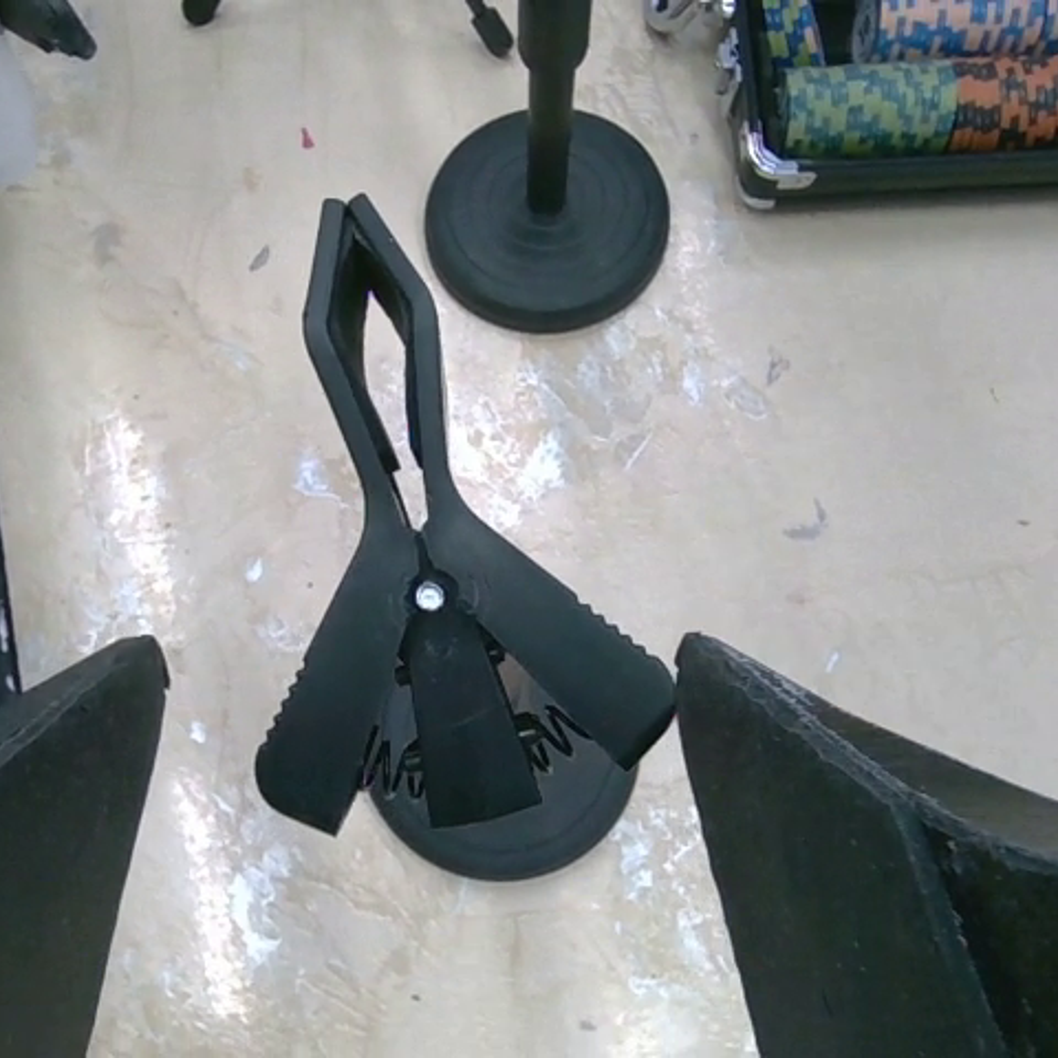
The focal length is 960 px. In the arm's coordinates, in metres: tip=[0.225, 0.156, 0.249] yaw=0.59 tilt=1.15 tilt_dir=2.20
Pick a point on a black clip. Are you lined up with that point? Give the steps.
Black clip: pixel (448, 605)
Where the gripper would land if lowered vertically: (411, 711)
Offset right in the image ≈ 0.008 m
Offset up in the image ≈ 0.007 m
Image right, in the arm's axes = (cos(yaw), sin(yaw)) = (cos(0.59), sin(0.59)) = (0.831, 0.556)
Image up, in the arm's axes = (-sin(yaw), cos(yaw)) = (-0.556, 0.831)
Move = offset right × image right + offset up × image up = 0.008 × (0.831, 0.556) + 0.007 × (-0.556, 0.831) = (0.003, 0.010) m
New position = tip + move = (0.225, 0.156) + (0.003, 0.010) = (0.228, 0.166) m
Length of the move = √(0.003² + 0.010²) = 0.010 m
Lined up (within 0.02 m)? 0.010 < 0.02, so yes
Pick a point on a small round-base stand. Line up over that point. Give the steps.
Small round-base stand: pixel (519, 847)
Where the gripper would land if lowered vertically: (411, 711)
Offset right in the image ≈ 0.019 m
Offset up in the image ≈ -0.014 m
Image right, in the arm's axes = (cos(yaw), sin(yaw)) = (cos(0.59), sin(0.59)) = (0.831, 0.556)
Image up, in the arm's axes = (-sin(yaw), cos(yaw)) = (-0.556, 0.831)
Move = offset right × image right + offset up × image up = 0.019 × (0.831, 0.556) + (-0.014) × (-0.556, 0.831) = (0.024, -0.001) m
New position = tip + move = (0.225, 0.156) + (0.024, -0.001) = (0.249, 0.155) m
Length of the move = √(0.024² + (-0.001)²) = 0.024 m
Lined up before the move (within 0.02 m)? 0.024 ≥ 0.02, so no
